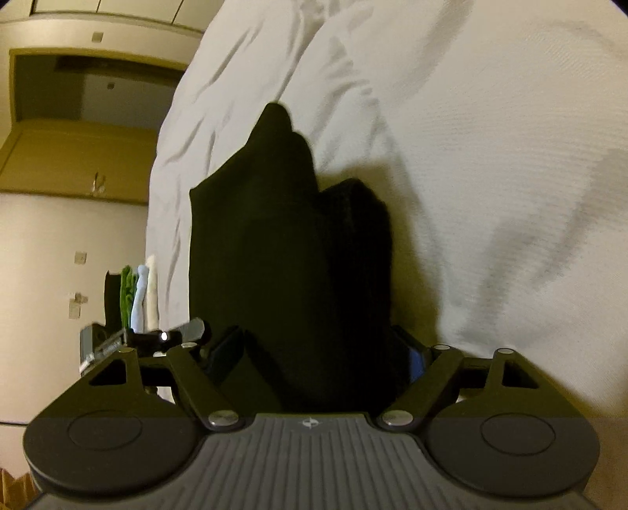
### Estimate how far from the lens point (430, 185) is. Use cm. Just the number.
13

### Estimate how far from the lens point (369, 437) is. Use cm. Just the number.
5

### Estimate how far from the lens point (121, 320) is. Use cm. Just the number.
80

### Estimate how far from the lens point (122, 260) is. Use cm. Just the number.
169

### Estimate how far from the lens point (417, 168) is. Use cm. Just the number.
13

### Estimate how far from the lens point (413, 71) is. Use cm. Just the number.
13

